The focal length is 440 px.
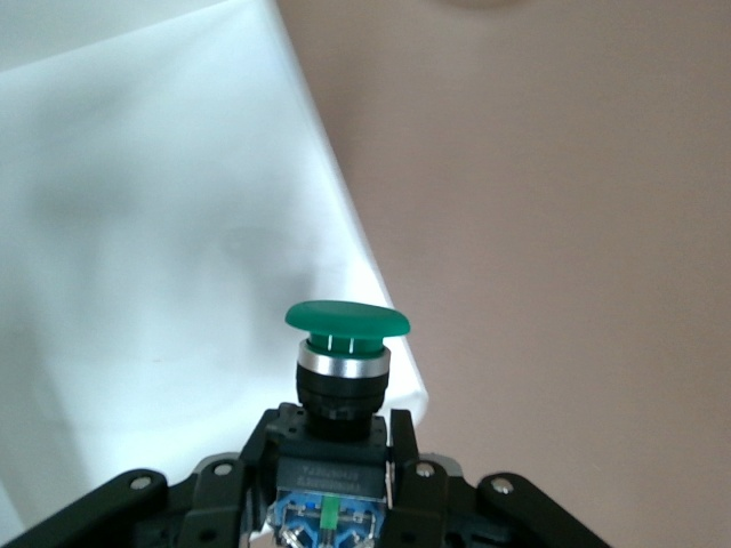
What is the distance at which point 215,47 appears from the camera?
0.263m

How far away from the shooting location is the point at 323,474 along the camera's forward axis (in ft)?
0.405

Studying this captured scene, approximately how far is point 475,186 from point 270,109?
0.159 meters

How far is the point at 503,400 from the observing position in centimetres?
34.4

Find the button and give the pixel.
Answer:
(343, 355)

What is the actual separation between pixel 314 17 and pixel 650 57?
267 mm

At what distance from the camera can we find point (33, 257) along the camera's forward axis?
10.05 inches

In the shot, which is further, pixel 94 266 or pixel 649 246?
pixel 649 246

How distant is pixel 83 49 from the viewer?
0.826ft

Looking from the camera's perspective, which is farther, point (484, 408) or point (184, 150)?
point (484, 408)

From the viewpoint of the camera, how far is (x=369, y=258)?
29.4 cm

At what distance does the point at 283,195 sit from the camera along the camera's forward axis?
0.275 meters

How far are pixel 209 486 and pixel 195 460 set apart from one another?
7.44 inches

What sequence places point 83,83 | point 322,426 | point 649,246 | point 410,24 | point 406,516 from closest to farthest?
point 406,516 → point 322,426 → point 83,83 → point 410,24 → point 649,246

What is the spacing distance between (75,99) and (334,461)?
256mm

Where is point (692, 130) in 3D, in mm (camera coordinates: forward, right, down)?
(357, 265, -118)

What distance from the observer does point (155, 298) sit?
266mm

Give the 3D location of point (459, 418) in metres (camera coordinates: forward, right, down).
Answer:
(0.336, 0.069, 0.109)
